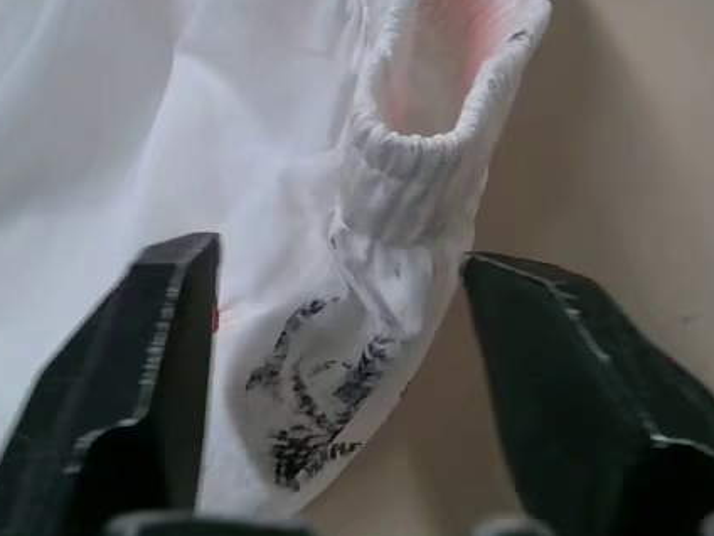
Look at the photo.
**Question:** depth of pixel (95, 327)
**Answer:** 6.8 centimeters

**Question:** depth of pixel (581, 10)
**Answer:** 13.5 centimeters

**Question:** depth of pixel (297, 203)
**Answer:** 13.1 centimeters

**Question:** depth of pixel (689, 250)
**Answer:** 11.8 centimeters

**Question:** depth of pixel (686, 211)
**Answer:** 11.9 centimeters

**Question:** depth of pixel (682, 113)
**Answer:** 12.3 centimeters

